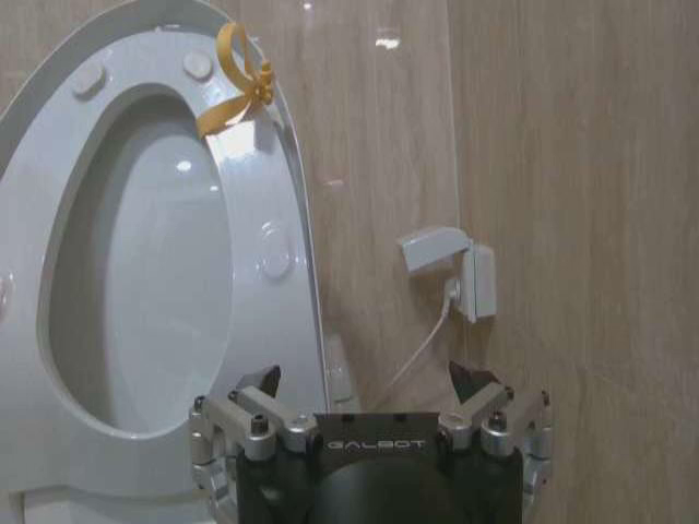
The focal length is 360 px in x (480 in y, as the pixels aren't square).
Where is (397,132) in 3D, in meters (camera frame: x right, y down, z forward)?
(0.086, -0.211, 0.728)

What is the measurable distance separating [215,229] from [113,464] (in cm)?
21.6

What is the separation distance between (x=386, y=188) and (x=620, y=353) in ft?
1.53

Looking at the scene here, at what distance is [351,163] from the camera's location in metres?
0.72

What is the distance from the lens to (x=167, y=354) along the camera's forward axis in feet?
1.37

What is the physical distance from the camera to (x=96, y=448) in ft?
1.17

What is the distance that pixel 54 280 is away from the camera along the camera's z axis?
371mm

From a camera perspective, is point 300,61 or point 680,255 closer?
point 680,255

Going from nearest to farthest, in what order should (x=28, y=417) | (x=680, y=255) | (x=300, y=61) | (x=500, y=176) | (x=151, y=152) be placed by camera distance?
(x=680, y=255) < (x=28, y=417) < (x=151, y=152) < (x=500, y=176) < (x=300, y=61)

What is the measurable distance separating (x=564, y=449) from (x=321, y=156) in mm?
552

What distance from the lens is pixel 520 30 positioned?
0.48 m

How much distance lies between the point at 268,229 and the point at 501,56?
40.8cm

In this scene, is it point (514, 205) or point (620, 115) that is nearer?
point (620, 115)

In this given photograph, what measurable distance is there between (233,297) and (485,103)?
18.91 inches

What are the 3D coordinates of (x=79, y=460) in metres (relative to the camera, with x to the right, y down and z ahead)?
(-0.283, 0.147, 0.355)

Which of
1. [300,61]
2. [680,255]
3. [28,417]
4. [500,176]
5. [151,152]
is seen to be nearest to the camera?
[680,255]

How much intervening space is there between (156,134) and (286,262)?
227 millimetres

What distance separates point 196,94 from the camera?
1.353ft

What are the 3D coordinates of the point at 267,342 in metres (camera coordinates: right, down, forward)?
(-0.089, 0.056, 0.356)

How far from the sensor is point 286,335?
1.170 feet

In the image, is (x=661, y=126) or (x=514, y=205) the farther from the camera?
(x=514, y=205)

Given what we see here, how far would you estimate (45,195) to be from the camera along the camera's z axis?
1.256 feet

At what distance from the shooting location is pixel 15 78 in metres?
0.66
